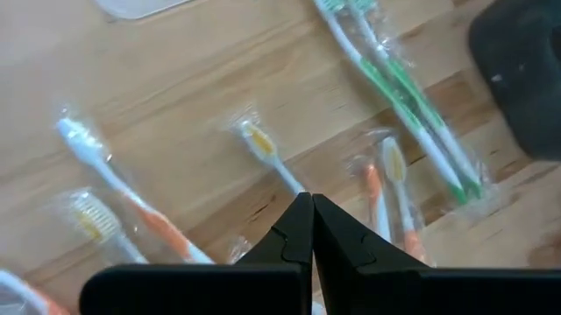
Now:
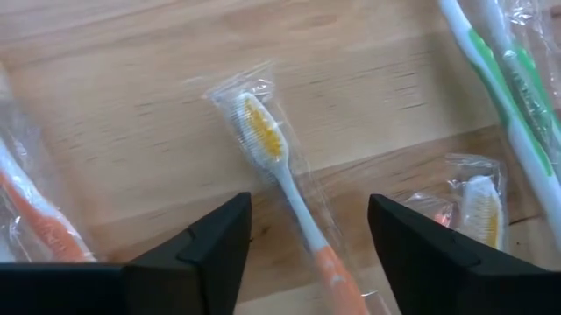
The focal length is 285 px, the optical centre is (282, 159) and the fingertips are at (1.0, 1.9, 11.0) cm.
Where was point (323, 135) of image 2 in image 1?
[294, 135]
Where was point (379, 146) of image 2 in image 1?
[328, 133]
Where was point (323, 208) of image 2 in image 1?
[304, 177]
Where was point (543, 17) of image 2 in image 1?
[398, 41]
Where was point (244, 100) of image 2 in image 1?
[245, 126]
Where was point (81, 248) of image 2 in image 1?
[181, 237]
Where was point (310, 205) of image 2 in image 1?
[296, 177]
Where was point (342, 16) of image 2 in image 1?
[288, 64]
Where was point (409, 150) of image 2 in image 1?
[347, 132]
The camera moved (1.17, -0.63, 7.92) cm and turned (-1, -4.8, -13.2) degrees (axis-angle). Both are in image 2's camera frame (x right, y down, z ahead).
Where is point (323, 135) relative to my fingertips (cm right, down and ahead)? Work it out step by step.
In image 1: (294, 135)
Lens distortion: small
Without the rotation = (294, 135) rotated by (1, 4.8, 13.2) degrees = (324, 136)
Disparity in x = 324 - 323 = 1 px, too small to triangulate
Depth ≈ 11.5 cm
Right of the camera = (x - centre x) · depth / focal length = (323 - 282) · 11.5 / 285 = 1.7 cm
Down from the camera = (y - centre y) · depth / focal length = (135 - 159) · 11.5 / 285 = -1.0 cm
Offset = (right, down, depth) - fingertips = (1.7, -1.0, 11.5) - (1.0, 1.9, 11.0) = (0.7, -2.9, 0.5) cm
Between the fingers? no
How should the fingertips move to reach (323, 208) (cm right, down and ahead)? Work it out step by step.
In image 1: (304, 177)
Lens distortion: small
Without the rotation = (304, 177) rotated by (1, 4.8, 13.2) degrees = (324, 180)
Disparity in y = 180 - 208 = -28 px
Pixels from centre = 180 - 159 = 21 px
Depth = (focal length · move down - pixels from centre · move ahead) / disparity = (285 · (-0.63) - 21 · 7.92) / (-28) = (-179.55 - 166.32) / (-28) = -345.87 / (-28) = 12.4 cm
Right of the camera = (x - centre x) · depth / focal length = (323 - 282) · 12.4 / 285 = 1.8 cm
Down from the camera = (y - centre y) · depth / focal length = (208 - 159) · 12.4 / 285 = 2.1 cm
Offset = (right, down, depth) - fingertips = (1.8, 2.1, 12.4) - (1.0, 1.9, 11.0) = (0.8, 0.2, 1.4) cm
Between the fingers? maybe
